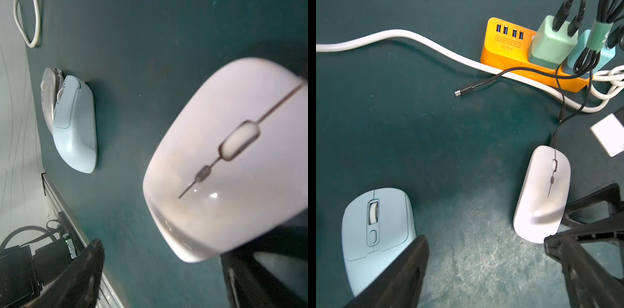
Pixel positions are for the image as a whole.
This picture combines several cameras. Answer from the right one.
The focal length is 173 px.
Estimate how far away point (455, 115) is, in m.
0.219
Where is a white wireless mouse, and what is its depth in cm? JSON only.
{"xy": [543, 192], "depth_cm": 20.3}
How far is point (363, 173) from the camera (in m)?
0.186
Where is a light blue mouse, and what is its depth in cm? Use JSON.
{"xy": [375, 232], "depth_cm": 15.3}
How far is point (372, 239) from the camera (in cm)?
15.0
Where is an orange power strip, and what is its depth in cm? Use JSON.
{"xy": [506, 56], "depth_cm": 21.6}
